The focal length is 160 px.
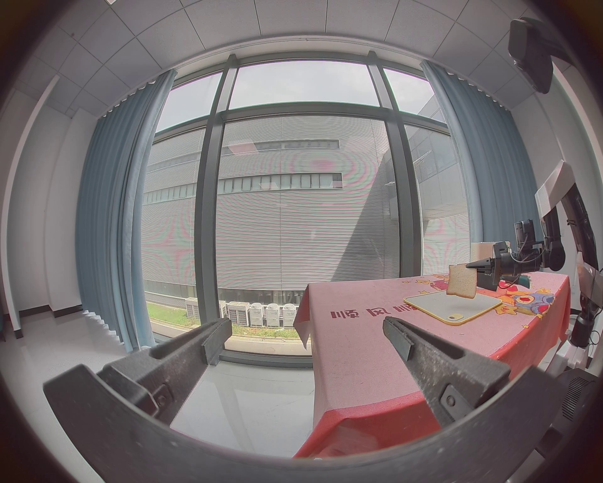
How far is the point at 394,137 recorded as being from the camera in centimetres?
100.5

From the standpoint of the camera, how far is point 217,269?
1034mm

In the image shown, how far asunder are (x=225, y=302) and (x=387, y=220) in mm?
1261

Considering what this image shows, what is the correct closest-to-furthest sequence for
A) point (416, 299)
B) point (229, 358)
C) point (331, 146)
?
1. point (416, 299)
2. point (229, 358)
3. point (331, 146)

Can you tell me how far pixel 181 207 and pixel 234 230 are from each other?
17.42 inches

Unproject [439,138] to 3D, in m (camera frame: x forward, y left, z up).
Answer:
(1.062, -1.260, 0.950)

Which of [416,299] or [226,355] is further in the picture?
[226,355]

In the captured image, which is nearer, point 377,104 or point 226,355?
point 226,355

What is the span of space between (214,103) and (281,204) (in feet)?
3.29

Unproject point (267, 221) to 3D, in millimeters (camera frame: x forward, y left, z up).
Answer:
(1051, 218, 131)

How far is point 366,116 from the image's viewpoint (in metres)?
1.07

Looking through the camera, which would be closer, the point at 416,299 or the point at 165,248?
the point at 416,299

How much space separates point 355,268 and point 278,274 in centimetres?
51.6

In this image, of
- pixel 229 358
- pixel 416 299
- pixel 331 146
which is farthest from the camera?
pixel 331 146

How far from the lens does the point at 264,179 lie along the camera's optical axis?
41.50 inches

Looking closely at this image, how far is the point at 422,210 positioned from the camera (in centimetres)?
105.7

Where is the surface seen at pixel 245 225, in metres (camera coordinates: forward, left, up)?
(1.046, 0.370, 0.110)

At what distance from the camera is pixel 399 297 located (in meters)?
0.45

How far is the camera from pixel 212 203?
1.02 metres

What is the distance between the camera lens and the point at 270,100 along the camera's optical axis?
42.95 inches

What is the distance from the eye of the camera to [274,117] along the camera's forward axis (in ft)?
3.51

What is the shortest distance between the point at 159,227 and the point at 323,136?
1390 millimetres

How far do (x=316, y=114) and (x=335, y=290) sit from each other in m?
1.26
